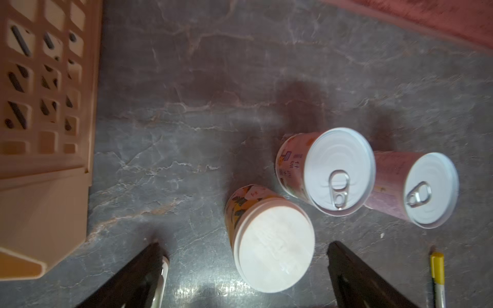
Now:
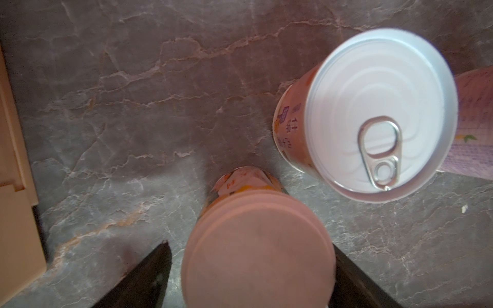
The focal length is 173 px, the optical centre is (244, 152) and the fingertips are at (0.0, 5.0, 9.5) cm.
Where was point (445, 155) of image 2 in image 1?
[368, 195]
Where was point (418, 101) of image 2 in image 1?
[358, 166]
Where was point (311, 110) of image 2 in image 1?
[308, 159]
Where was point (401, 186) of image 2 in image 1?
[347, 209]
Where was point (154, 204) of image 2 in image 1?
[183, 201]
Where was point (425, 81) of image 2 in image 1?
[362, 157]
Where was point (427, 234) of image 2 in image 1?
[360, 249]
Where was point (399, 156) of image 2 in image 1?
[347, 192]
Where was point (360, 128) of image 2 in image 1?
[330, 174]
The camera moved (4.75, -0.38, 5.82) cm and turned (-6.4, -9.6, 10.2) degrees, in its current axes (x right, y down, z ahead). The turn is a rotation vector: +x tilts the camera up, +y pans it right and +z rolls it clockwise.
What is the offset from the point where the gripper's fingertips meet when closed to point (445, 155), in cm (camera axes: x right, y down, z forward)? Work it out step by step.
Same point in image 1: (368, 195)
Lens distortion: small
With the camera's turn undone = (368, 195) rotated by (6.4, 9.6, -10.2) degrees = (421, 152)
Shift in x = 421 - 445 = -24 px
Pixels from centre = 421 - 244 = 177 px
Depth = (focal length * move right - pixels from centre * move ahead) / shift = (173 * 4.75 - 177 * 5.82) / (-24) = (821.75 - 1030.14) / (-24) = -208.39 / (-24) = 8.7 cm
Right of the camera = (x - centre x) * depth / focal length = (445 - 244) * 8.7 / 173 = 10.1 cm
Down from the camera = (y - centre y) * depth / focal length = (155 - 152) * 8.7 / 173 = 0.2 cm
From the fingertips = (right, down, depth) - fingertips = (10.1, 0.2, 8.7) - (0.0, 5.0, 9.5) = (10.1, -4.8, -0.8) cm
Is that point where the fingertips would close? no
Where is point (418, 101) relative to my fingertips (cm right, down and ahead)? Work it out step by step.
Same point in image 1: (358, 166)
Lens distortion: small, but non-square pixels can throw off triangulation
Depth: about 8.1 cm
Right of the camera = (x - centre x) * depth / focal length = (418 - 244) * 8.1 / 173 = 8.1 cm
Down from the camera = (y - centre y) * depth / focal length = (101 - 152) * 8.1 / 173 = -2.4 cm
From the fingertips = (right, down, depth) - fingertips = (8.1, -2.4, 8.1) - (0.0, 5.0, 9.5) = (8.1, -7.4, -1.4) cm
Is that point where the fingertips would close? no
